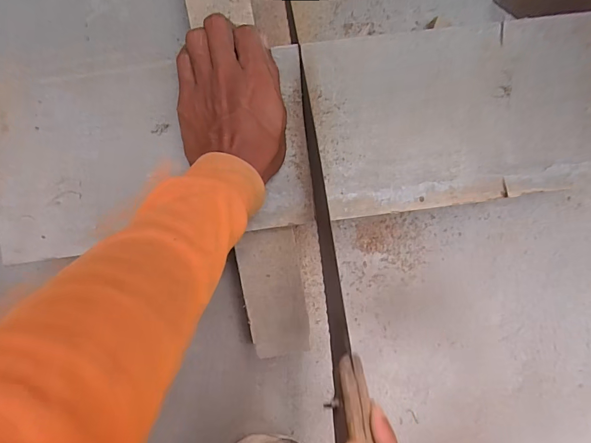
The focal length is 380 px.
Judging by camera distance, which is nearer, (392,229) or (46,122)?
(46,122)

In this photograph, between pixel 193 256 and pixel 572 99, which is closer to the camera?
pixel 193 256

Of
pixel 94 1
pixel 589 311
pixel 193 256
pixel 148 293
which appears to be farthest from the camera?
pixel 589 311

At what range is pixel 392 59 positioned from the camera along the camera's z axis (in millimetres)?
338

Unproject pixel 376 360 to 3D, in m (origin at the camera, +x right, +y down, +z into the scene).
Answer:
(0.086, 0.151, 0.428)

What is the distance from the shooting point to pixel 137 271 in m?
0.173

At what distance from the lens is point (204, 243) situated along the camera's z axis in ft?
0.724

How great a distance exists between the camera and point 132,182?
32.5cm

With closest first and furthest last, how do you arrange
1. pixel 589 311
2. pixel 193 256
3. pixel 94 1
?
1. pixel 193 256
2. pixel 94 1
3. pixel 589 311

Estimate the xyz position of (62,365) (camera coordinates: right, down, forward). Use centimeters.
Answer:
(-8.0, 5.0, 12.5)

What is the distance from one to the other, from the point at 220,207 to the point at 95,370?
0.131 meters

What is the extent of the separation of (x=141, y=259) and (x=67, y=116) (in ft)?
0.672

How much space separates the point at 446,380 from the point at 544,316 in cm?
12.5

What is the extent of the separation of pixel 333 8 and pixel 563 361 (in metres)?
0.449

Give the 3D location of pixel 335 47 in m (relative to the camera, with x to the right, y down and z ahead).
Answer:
(0.032, -0.148, 0.329)

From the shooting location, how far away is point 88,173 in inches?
12.55

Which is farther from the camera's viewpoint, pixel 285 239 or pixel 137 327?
pixel 285 239

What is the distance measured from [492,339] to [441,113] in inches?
10.00

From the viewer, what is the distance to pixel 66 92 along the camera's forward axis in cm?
30.4

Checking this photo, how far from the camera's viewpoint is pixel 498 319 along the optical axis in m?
0.441

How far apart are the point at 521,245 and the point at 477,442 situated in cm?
22.4

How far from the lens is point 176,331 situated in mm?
183

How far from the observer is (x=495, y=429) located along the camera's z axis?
17.65 inches
